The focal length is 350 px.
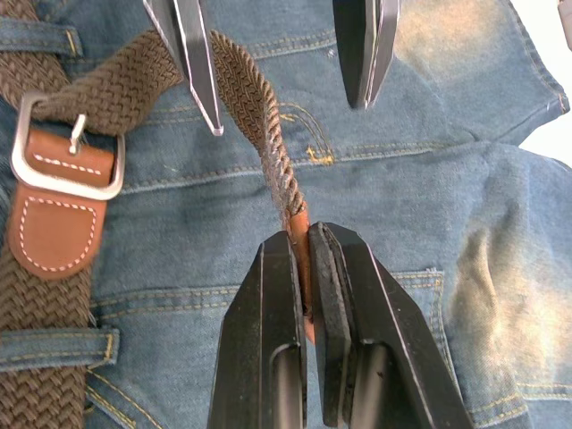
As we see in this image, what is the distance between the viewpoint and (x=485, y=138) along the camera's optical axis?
289mm

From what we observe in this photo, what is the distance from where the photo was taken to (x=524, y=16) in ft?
1.233

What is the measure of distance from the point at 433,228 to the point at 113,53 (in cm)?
21.2

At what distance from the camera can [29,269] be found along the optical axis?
13.3cm

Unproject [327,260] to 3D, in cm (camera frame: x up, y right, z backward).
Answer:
(-1.1, 0.9, -7.7)

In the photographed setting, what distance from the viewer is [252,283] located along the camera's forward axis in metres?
0.071

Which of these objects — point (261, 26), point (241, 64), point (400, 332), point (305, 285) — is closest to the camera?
point (400, 332)

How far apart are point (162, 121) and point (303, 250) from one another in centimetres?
13.1

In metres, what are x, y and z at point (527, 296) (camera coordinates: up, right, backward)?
(-0.063, 0.181, -0.259)

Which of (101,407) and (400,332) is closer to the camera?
(400,332)

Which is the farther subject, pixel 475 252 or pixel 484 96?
pixel 484 96

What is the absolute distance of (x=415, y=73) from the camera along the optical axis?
27.5cm

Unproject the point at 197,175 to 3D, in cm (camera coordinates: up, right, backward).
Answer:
(1.9, -4.6, -18.4)

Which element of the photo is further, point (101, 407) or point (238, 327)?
point (101, 407)

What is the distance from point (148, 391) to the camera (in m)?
0.153

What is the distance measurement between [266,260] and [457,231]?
0.197 m

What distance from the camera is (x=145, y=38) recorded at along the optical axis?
0.154 metres

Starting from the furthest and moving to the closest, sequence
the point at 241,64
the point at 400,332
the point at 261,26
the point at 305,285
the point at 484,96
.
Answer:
the point at 484,96
the point at 261,26
the point at 241,64
the point at 305,285
the point at 400,332

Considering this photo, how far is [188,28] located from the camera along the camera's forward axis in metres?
0.093

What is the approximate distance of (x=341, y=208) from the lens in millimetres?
215

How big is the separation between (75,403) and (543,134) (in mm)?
417

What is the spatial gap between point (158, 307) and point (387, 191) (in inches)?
5.93

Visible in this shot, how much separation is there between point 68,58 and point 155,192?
76mm
